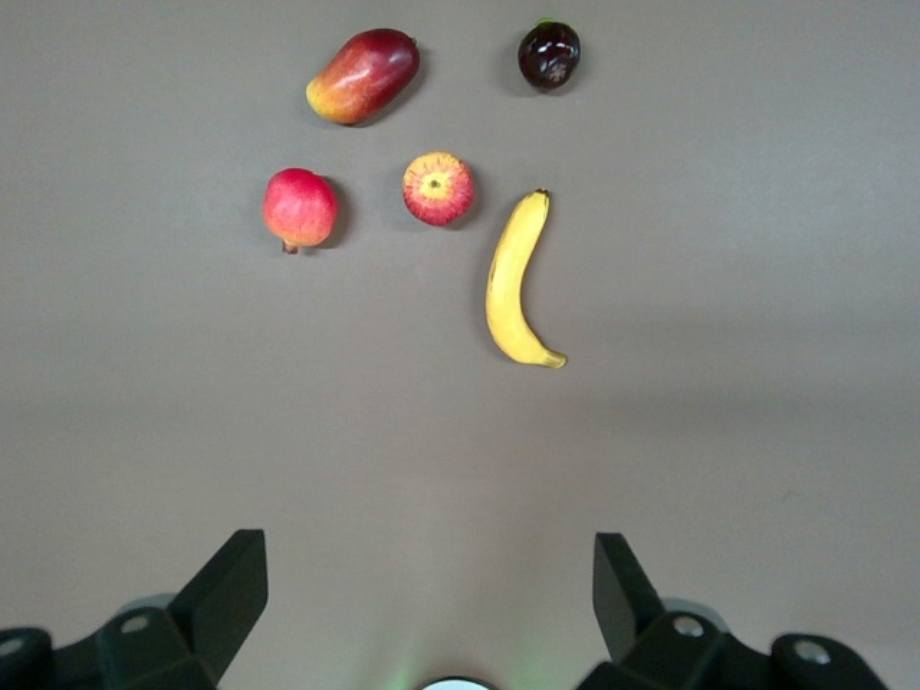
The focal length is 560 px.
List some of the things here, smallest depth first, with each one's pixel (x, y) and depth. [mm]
- dark purple plum: [549, 53]; 530 mm
- red yellow apple: [375, 65]; 541 mm
- red yellow apple: [439, 186]; 549 mm
- red yellow apple: [299, 206]; 556 mm
- yellow banana: [509, 328]; 596 mm

